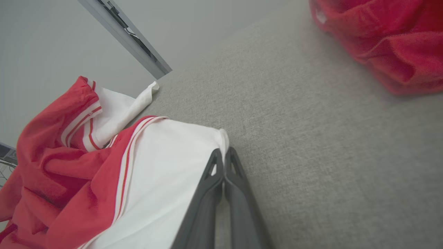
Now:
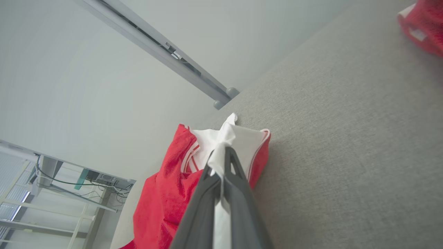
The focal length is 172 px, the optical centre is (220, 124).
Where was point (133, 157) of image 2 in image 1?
hidden
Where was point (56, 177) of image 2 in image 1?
out of view
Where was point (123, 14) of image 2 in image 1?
out of view
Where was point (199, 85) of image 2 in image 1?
[143, 63]
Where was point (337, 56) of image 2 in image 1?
[260, 36]
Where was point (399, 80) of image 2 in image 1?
[300, 53]
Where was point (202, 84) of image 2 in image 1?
[147, 63]
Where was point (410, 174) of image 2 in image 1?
[283, 133]
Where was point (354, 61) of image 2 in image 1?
[271, 39]
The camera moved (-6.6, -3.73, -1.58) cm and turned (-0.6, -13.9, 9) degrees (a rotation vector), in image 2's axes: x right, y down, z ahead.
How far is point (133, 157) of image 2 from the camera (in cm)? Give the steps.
In image 1: hidden, so can't triangulate
Depth ≈ 100.5 cm
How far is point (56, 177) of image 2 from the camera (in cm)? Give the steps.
In image 1: out of view, so can't triangulate
Depth ≈ 117.0 cm
